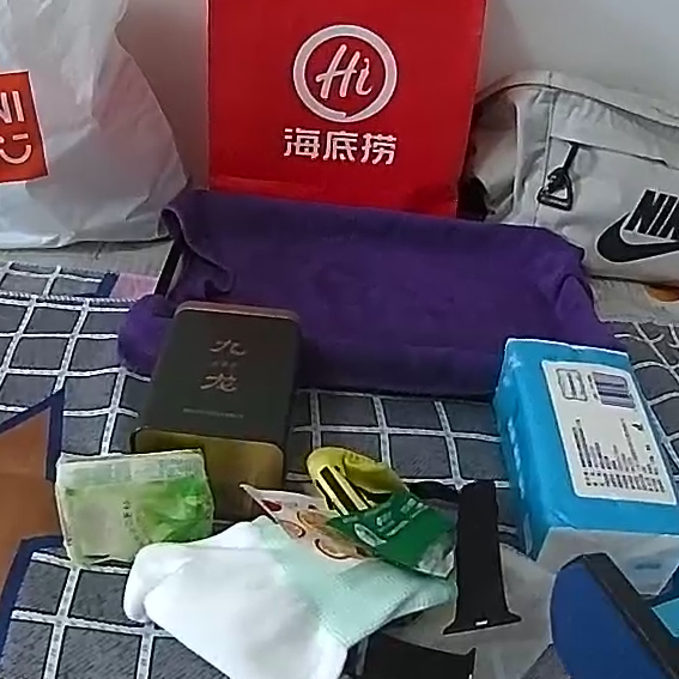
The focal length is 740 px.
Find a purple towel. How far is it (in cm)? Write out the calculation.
Position in the image: (407, 303)
Edge pixels: (173, 281), (597, 317)
Apparent span = √((597 - 173)² + (317 - 281)²) = 426 px
Actual span ≈ 33.4 cm
Depth = focal length × actual span / apparent span = 740 × 33.4 / 426 = 58.0 cm
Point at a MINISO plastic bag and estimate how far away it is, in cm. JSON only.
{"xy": [34, 135], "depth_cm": 52.5}
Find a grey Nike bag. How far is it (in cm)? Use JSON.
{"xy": [666, 195], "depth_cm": 58.7}
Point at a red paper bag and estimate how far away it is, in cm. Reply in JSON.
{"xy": [340, 38], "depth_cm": 55.3}
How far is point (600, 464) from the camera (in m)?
0.360
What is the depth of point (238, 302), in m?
0.560
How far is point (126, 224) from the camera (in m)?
0.607
